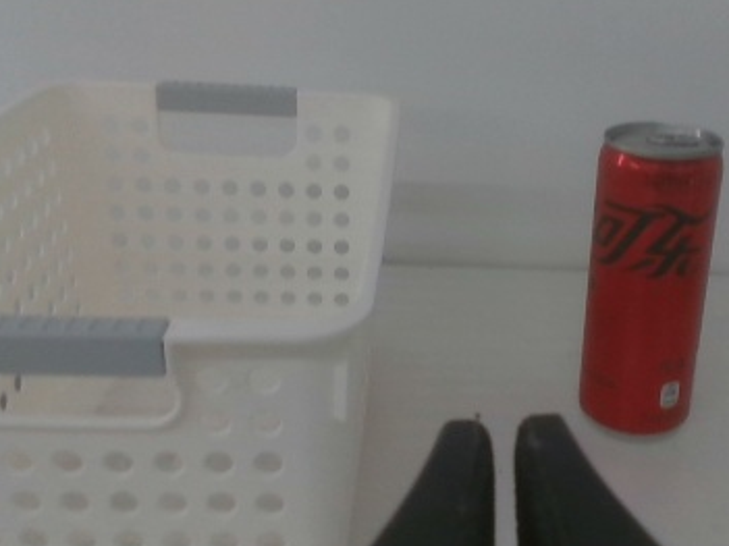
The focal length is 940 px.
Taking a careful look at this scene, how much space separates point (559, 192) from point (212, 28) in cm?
24.8

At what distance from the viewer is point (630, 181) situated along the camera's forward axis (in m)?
0.40

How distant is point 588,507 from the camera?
0.09m

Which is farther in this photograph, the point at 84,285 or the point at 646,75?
the point at 646,75

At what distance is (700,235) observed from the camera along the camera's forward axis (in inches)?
16.01

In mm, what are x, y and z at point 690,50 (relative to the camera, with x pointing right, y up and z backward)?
(205, 141, -572)

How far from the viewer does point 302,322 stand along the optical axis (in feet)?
0.85

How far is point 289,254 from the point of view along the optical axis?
534 mm

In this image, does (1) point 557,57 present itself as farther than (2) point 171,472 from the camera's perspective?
Yes

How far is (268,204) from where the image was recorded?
52.2 centimetres

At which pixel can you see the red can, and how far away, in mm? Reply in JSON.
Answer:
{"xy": [651, 279], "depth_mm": 410}

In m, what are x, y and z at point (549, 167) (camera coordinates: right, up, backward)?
(0.124, 0.071, -0.621)

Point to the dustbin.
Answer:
[109,316]

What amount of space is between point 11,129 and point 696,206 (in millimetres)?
311

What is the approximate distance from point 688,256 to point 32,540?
279mm

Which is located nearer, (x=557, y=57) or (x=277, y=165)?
(x=277, y=165)

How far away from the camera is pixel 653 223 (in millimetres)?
401

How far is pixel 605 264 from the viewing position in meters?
0.42

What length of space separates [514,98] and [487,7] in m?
0.06
